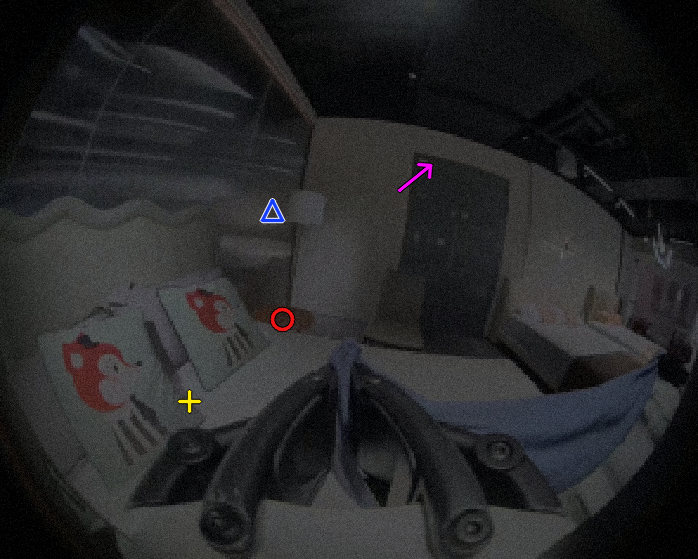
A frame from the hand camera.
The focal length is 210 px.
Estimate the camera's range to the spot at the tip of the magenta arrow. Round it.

2.3 m

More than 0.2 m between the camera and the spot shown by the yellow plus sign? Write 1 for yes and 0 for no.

1

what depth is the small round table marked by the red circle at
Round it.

1.5 m

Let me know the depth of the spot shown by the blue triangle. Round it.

1.9 m

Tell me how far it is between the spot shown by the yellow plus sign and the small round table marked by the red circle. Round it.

1.1 m

